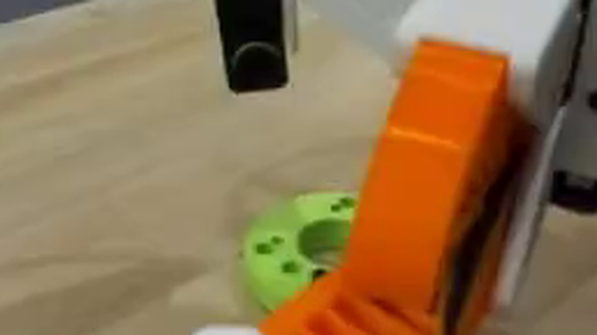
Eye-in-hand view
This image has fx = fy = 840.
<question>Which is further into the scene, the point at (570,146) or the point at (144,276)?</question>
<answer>The point at (144,276) is the more distant one.</answer>
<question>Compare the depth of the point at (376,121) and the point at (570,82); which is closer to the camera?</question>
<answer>The nearer one is the point at (570,82).</answer>
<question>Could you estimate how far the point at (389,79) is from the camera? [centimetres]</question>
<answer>I'd say 60.1 centimetres.</answer>
